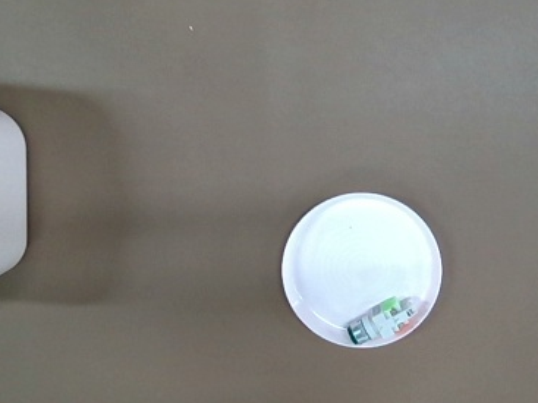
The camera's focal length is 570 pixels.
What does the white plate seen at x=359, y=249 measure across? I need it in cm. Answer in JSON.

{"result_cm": 18.2}

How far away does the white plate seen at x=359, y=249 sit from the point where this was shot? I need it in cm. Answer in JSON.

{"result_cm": 66.6}

